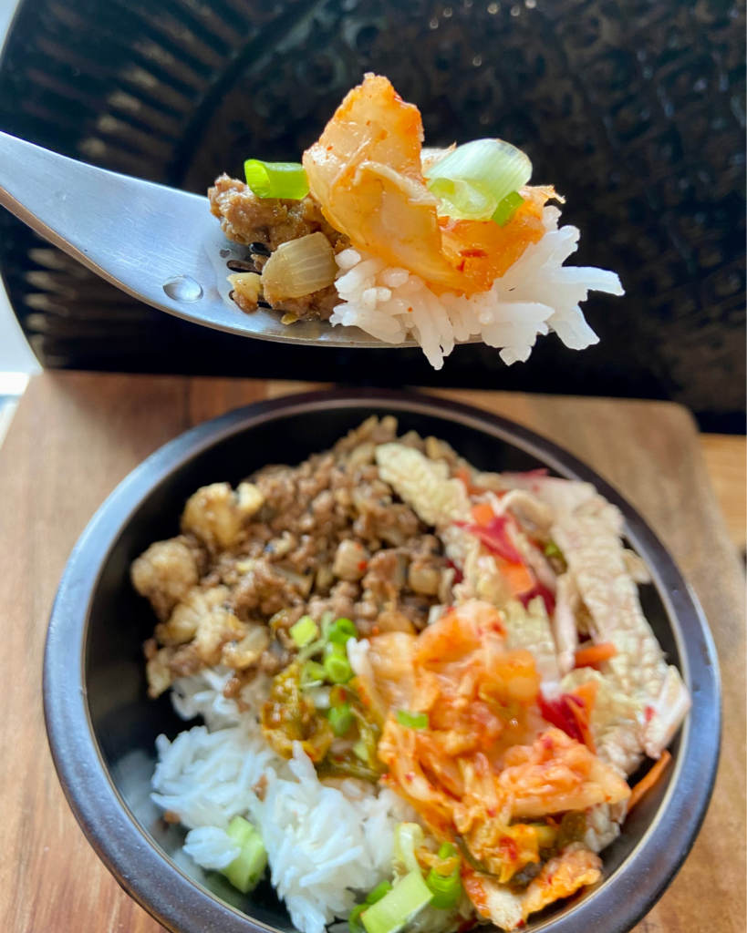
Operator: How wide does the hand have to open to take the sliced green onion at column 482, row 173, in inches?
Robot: Somewhere near 0.5 inches.
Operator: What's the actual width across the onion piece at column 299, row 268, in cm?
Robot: Just about 1.0 centimeters.
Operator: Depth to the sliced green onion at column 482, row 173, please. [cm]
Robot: 13.0 centimeters.
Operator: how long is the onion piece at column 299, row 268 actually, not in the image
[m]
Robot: 0.013 meters.
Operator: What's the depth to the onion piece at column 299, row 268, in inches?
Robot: The onion piece at column 299, row 268 sits about 5.5 inches away.
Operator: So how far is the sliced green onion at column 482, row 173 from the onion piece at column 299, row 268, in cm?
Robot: That's roughly 3.3 centimeters.
